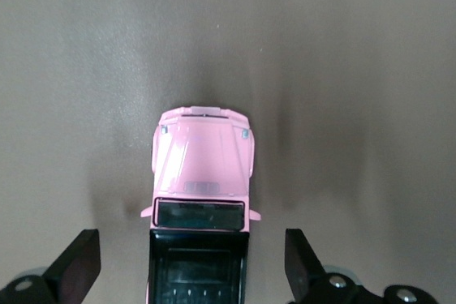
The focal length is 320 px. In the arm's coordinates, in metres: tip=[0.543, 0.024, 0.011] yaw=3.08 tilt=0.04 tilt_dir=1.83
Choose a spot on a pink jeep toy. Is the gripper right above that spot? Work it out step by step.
Pink jeep toy: pixel (200, 212)
Going straight down, the gripper lands at: (192, 235)
Error right in the image ≈ 0.005 m
Error up in the image ≈ 0.022 m
Image right, in the arm's axes = (cos(yaw), sin(yaw)) = (cos(3.08), sin(3.08)) = (-0.998, 0.062)
Image up, in the arm's axes = (-sin(yaw), cos(yaw)) = (-0.062, -0.998)
Move = error right × image right + error up × image up = 0.005 × (-0.998, 0.062) + 0.022 × (-0.062, -0.998) = (-0.006, -0.022) m
Target = tip + move = (0.543, 0.024) + (-0.006, -0.022) = (0.537, 0.002) m
Length of the move = √((-0.006)² + (-0.022)²) = 0.023 m
Lined up (within 0.02 m)? 0.023 ≥ 0.02, so no
